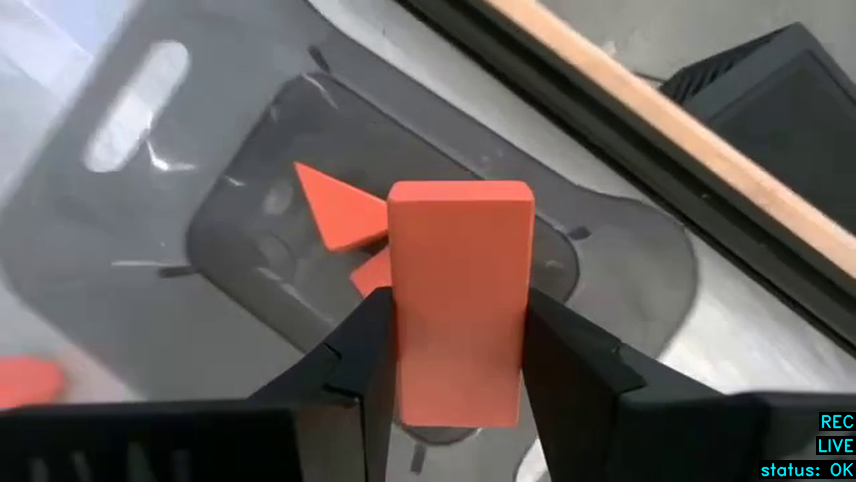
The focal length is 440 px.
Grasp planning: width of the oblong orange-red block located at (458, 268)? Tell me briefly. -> In reality, the oblong orange-red block located at (458, 268) is 2.8cm wide.
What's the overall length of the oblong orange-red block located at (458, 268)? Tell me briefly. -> Along its longest axis, the oblong orange-red block located at (458, 268) measures 5.8cm.
